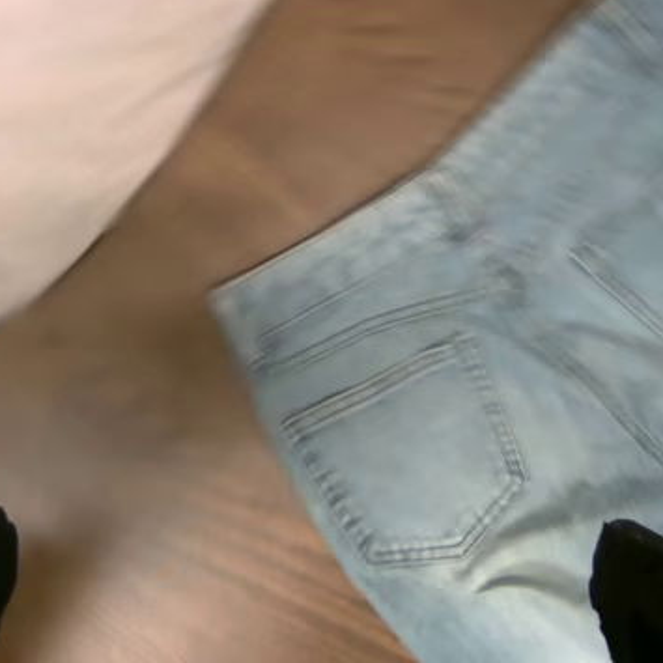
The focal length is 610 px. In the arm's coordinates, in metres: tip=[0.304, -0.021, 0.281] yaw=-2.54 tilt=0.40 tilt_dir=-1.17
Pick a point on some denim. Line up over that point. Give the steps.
Denim: pixel (578, 344)
Where the gripper would land: (267, 354)
Error right in the image ≈ 0.203 m
Error up in the image ≈ 0.008 m
Image right, in the arm's axes = (cos(yaw), sin(yaw)) = (cos(-2.54), sin(-2.54)) = (-0.824, -0.566)
Image up, in the arm's axes = (-sin(yaw), cos(yaw)) = (0.566, -0.824)
Move = error right × image right + error up × image up = 0.203 × (-0.824, -0.566) + 0.008 × (0.566, -0.824) = (-0.163, -0.121) m
New position = tip + move = (0.304, -0.021) + (-0.163, -0.121) = (0.141, -0.142) m
Distance to move = √((-0.163)² + (-0.121)²) = 0.203 m
Already lined up (within 0.02 m)? 0.203 ≥ 0.02, so no
